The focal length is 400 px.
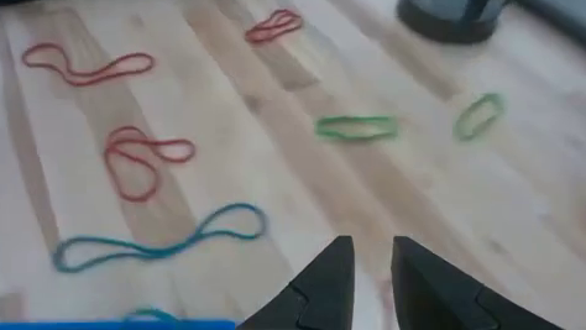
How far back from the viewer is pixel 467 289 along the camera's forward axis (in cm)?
6.9

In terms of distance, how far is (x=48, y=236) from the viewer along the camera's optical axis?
1.018ft

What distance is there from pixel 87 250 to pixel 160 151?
100 mm

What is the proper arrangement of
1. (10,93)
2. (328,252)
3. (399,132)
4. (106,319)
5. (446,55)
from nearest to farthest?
(328,252), (106,319), (399,132), (10,93), (446,55)

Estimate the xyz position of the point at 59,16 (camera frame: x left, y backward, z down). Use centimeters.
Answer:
(26.7, -49.9, -17.1)

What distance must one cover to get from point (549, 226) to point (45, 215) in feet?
1.302

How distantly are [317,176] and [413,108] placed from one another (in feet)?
0.431

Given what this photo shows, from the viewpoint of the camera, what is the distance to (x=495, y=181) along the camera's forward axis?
33.5cm

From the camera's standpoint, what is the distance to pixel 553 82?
16.60 inches

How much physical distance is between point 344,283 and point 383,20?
1.573 feet

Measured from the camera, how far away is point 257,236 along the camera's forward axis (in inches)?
12.07

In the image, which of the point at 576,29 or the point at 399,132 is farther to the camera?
the point at 576,29

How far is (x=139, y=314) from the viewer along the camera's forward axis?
0.271 m

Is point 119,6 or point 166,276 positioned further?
point 119,6

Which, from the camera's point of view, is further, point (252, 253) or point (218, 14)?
point (218, 14)

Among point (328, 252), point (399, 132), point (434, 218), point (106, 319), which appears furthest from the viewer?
point (399, 132)

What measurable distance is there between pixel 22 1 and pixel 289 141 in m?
0.388

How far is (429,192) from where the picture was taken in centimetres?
33.0

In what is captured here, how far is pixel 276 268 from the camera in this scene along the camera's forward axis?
289 millimetres

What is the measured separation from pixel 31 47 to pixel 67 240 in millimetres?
259

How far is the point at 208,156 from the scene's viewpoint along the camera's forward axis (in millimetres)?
359

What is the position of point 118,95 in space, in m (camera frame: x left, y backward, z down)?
(0.167, -0.410, -0.066)

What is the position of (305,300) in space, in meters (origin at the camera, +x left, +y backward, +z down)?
(-0.002, -0.067, 0.023)
